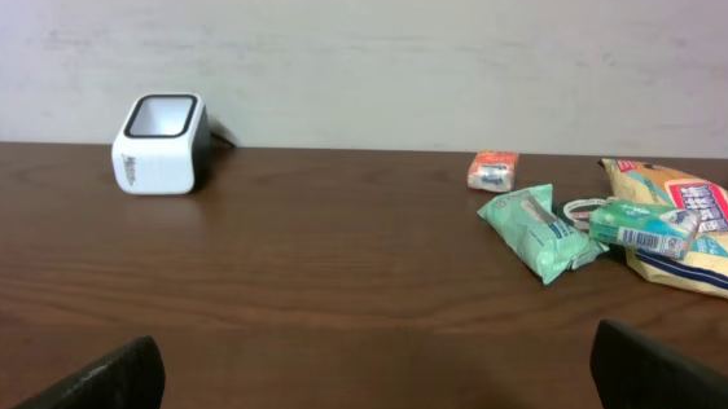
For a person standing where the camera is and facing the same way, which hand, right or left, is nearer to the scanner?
left

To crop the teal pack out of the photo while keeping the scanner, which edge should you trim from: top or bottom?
bottom

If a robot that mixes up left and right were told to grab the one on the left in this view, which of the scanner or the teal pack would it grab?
the teal pack

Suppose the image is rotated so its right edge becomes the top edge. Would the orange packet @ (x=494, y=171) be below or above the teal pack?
below

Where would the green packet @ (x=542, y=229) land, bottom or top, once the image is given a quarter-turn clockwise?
bottom

